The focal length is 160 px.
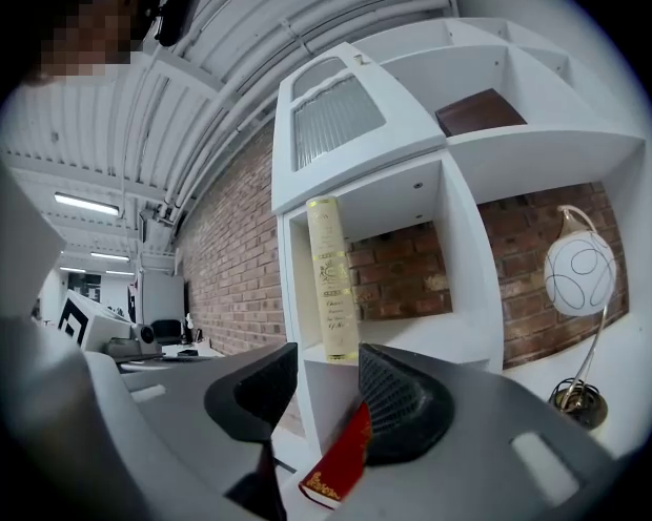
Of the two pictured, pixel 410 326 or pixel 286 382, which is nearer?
pixel 286 382

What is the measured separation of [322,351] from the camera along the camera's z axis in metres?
0.23

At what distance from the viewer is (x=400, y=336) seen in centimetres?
24.6

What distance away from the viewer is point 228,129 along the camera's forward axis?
1046 mm

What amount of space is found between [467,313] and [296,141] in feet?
1.53

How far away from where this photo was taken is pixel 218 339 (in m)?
1.07

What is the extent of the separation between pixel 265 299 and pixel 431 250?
75.3cm

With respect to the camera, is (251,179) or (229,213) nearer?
(251,179)

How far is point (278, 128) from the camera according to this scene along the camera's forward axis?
1.106 feet

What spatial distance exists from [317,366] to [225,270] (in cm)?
109.1

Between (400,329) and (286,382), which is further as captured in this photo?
(400,329)

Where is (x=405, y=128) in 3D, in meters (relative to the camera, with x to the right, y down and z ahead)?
(0.109, -0.183, 0.169)

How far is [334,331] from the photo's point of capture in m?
0.18

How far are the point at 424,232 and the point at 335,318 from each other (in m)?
0.40

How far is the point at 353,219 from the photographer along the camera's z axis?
31.7 cm

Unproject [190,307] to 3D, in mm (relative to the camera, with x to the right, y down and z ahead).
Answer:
(-1667, 572, 1575)

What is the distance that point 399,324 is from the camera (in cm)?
33.2

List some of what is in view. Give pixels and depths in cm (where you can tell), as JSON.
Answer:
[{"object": "red book", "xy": [344, 465]}, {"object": "brown book", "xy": [482, 111]}, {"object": "cream book", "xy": [331, 274], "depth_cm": 19.8}]
